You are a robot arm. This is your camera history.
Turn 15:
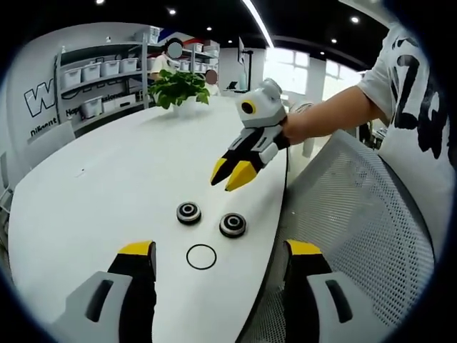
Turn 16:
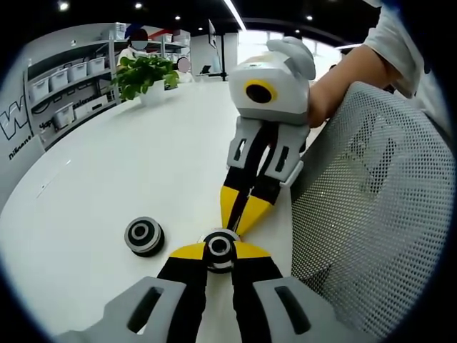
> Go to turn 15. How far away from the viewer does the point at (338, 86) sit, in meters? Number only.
3.37
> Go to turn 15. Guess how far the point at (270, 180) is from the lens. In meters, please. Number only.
0.36
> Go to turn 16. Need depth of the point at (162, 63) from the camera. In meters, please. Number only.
0.54
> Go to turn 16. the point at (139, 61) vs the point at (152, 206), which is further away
point at (139, 61)
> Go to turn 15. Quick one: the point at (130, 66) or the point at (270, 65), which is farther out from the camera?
point at (270, 65)
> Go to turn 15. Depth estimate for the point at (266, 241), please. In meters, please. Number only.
0.22
